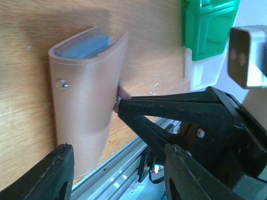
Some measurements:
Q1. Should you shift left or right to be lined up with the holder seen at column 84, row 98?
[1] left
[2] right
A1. 1

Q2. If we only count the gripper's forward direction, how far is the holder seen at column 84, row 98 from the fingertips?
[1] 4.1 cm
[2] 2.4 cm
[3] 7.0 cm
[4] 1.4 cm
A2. 1

